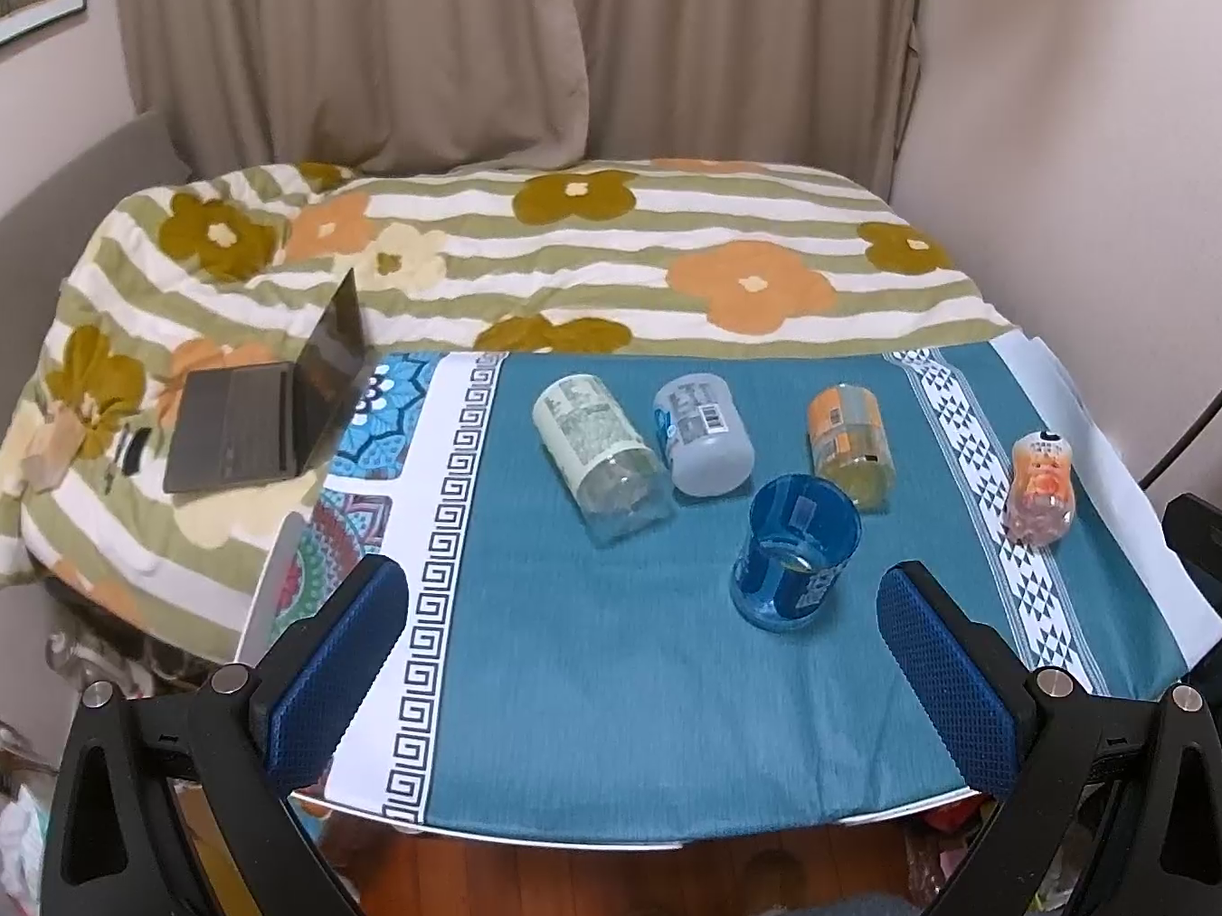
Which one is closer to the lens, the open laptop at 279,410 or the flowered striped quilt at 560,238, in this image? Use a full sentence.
For the open laptop at 279,410 versus the flowered striped quilt at 560,238, closer to the camera is the open laptop.
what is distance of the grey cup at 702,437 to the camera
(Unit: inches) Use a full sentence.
Along the camera's viewing axis, the grey cup at 702,437 is 14.6 inches out.
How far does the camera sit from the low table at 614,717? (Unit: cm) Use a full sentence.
The camera is separated from the low table at 614,717 by 28.9 centimetres.
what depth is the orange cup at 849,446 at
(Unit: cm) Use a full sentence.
Measured from the camera, the orange cup at 849,446 is 37.0 centimetres away.
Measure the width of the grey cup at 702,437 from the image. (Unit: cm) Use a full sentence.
The real width of the grey cup at 702,437 is roughly 5.9 centimetres.
